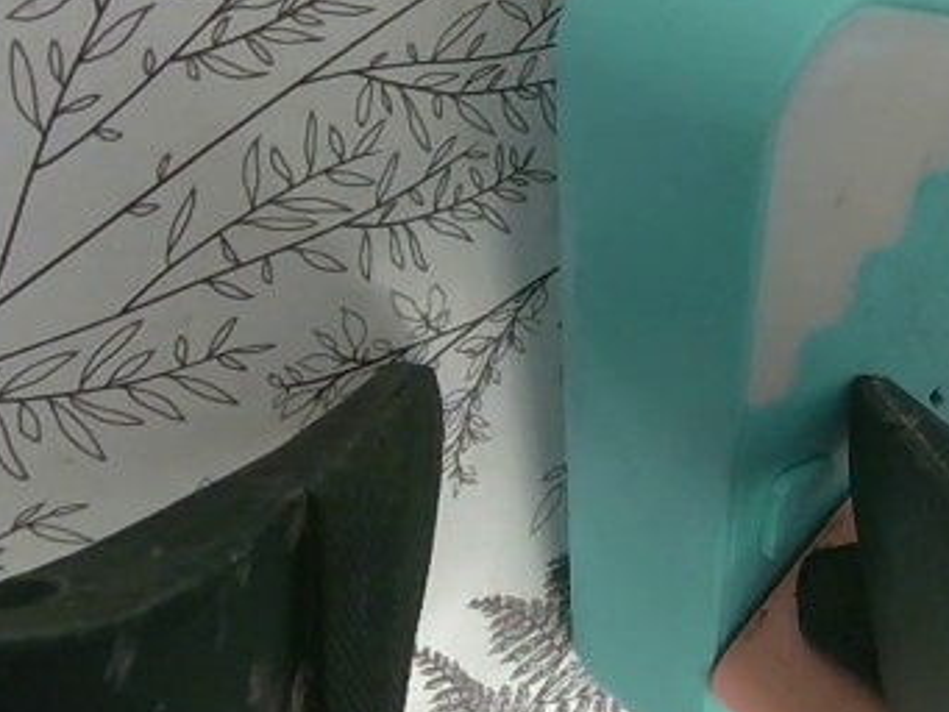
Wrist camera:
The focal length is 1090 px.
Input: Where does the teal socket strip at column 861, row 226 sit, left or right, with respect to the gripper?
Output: right
